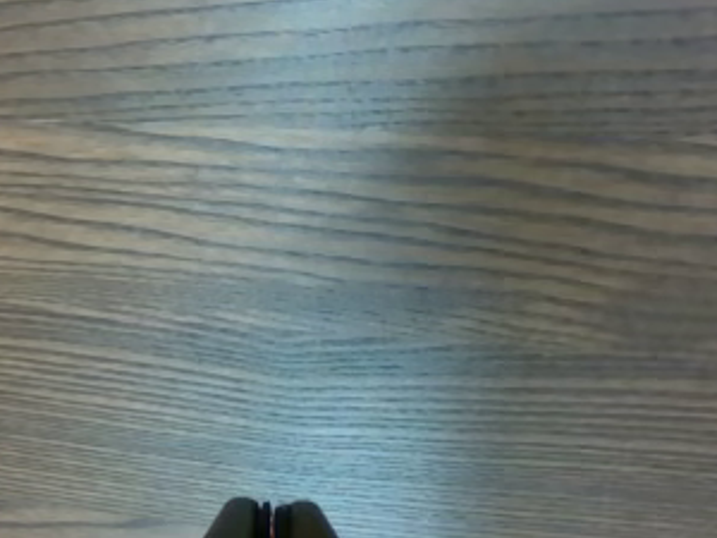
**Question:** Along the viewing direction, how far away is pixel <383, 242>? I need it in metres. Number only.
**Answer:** 0.264

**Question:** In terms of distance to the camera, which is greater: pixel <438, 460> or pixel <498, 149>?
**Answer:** pixel <438, 460>

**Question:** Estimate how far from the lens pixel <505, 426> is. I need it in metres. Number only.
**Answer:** 0.283

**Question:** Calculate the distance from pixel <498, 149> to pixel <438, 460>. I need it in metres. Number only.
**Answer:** 0.116

